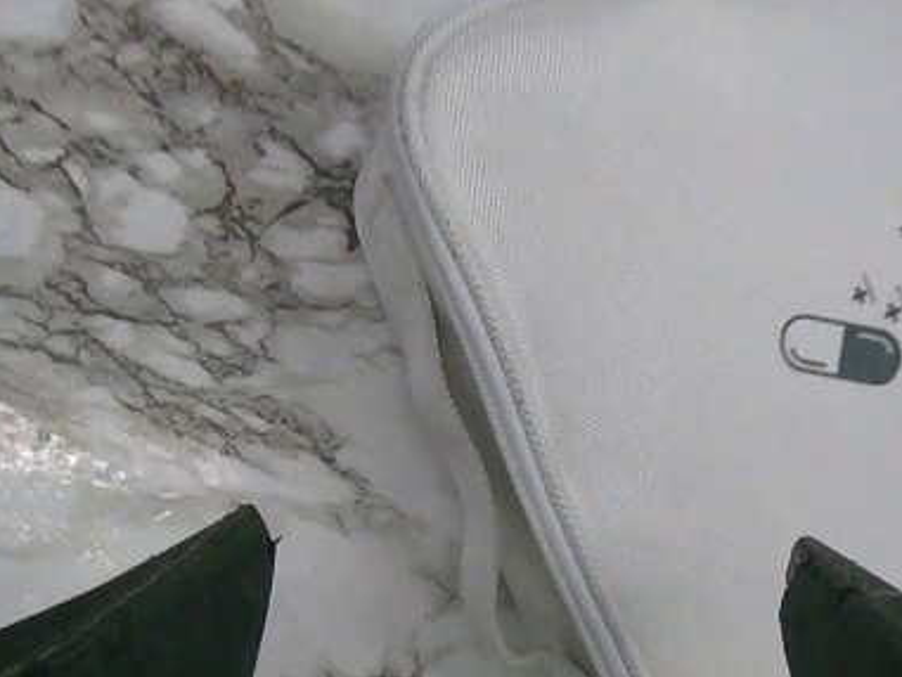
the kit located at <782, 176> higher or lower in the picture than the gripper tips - higher
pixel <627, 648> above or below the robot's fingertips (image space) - below
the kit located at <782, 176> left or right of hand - right
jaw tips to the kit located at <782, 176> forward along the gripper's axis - 14.6 cm
